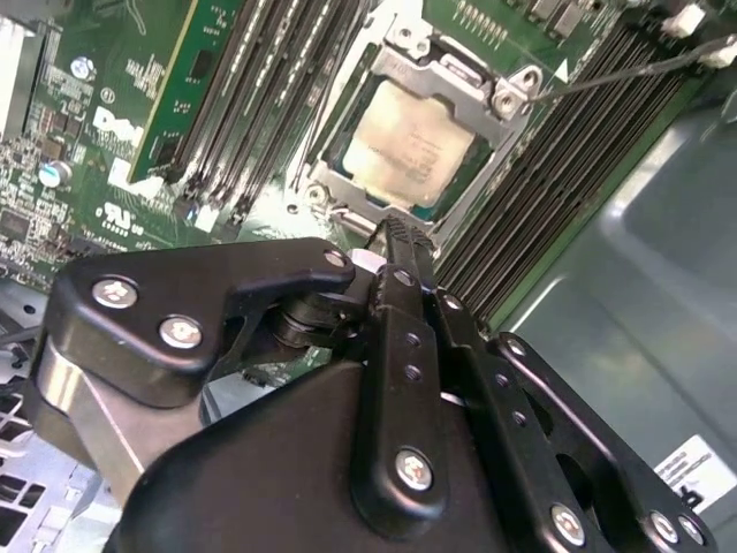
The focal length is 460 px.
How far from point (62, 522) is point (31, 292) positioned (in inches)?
4.31

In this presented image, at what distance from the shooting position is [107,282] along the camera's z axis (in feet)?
0.231

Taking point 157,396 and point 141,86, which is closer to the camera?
point 157,396

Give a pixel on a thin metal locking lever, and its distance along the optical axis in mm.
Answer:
(610,80), 177 mm

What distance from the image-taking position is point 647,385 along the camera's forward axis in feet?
0.490

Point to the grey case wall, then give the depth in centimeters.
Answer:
[645,255], 17.5 centimeters

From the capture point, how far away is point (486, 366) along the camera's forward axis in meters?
0.096

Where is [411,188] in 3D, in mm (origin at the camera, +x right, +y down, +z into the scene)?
(19, -35, 188)

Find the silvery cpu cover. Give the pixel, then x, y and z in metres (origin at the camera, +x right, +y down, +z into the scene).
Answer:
[455,72], at (0.033, -0.076, 0.171)

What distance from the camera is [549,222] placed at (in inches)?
8.07

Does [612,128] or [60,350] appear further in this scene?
[612,128]

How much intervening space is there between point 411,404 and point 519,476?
0.77 inches

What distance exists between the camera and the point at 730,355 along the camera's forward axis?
13.1cm

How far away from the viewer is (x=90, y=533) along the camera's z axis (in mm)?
169

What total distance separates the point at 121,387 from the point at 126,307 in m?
0.012

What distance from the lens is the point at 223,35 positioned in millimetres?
157

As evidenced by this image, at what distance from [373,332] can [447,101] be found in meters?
0.116

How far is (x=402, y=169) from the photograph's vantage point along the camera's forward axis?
0.606ft

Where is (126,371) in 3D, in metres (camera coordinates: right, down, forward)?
(-0.034, 0.014, 0.065)

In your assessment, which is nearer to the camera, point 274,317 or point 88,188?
point 274,317
